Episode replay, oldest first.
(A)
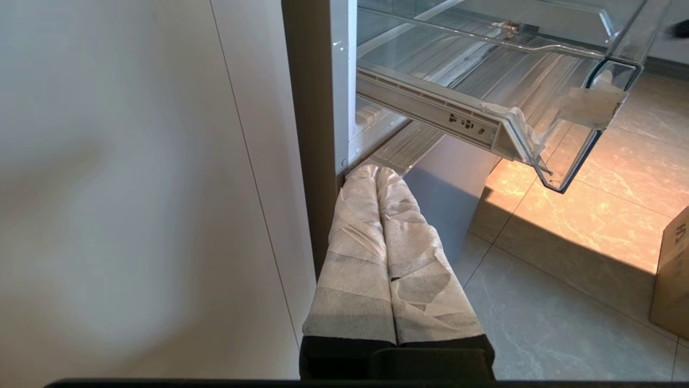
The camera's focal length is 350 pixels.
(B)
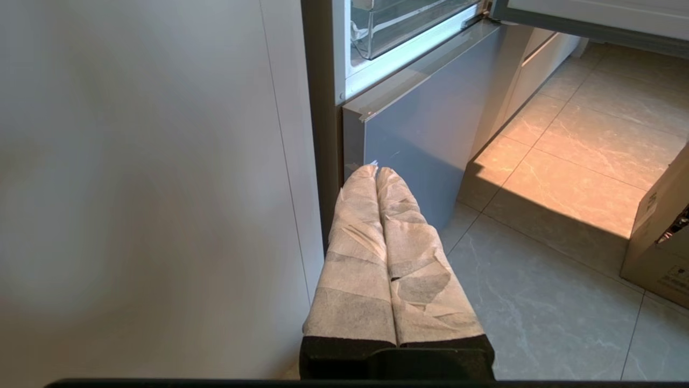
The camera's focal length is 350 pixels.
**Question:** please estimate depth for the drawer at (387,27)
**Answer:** 0.618 meters.

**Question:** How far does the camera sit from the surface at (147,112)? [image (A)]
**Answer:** 0.240 meters.

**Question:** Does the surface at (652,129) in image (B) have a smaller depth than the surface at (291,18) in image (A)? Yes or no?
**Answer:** No.

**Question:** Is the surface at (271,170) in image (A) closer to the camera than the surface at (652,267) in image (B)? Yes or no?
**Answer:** Yes.

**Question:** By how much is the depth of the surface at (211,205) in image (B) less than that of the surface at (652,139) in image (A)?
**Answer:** 1.258 meters.

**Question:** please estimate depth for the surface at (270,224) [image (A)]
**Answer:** 0.416 meters.

